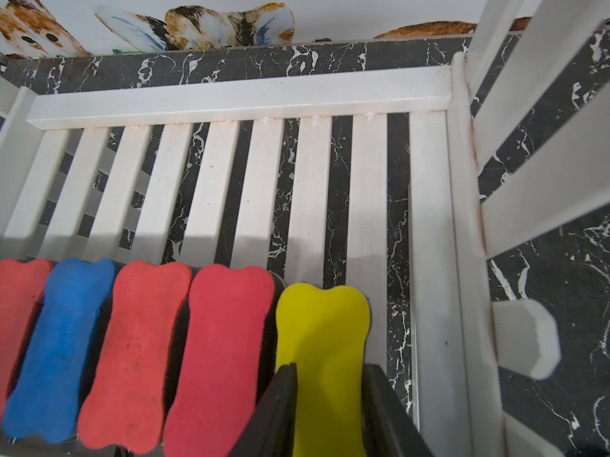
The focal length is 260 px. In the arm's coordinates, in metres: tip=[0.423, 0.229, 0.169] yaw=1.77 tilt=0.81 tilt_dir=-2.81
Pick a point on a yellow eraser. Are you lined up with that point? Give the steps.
Yellow eraser: at (323, 324)
Spot straight below the gripper: (332, 377)
Offset right in the picture ≈ -0.004 m
Offset up in the picture ≈ 0.017 m
Picture right, in the arm's axes = (cos(yaw), sin(yaw)) = (cos(1.77), sin(1.77)) = (-0.198, 0.980)
Picture up, in the arm's axes = (-sin(yaw), cos(yaw)) = (-0.980, -0.198)
Move = offset right * picture right + offset up * picture up = -0.004 * (-0.198, 0.980) + 0.017 * (-0.980, -0.198) = (-0.016, -0.007) m
Target = tip + move = (0.423, 0.229) + (-0.016, -0.007) = (0.407, 0.222) m
Distance to move = sqrt((-0.016)^2 + (-0.007)^2) = 0.017 m
Lined up (within 0.02 m)? 0.017 < 0.02, so yes
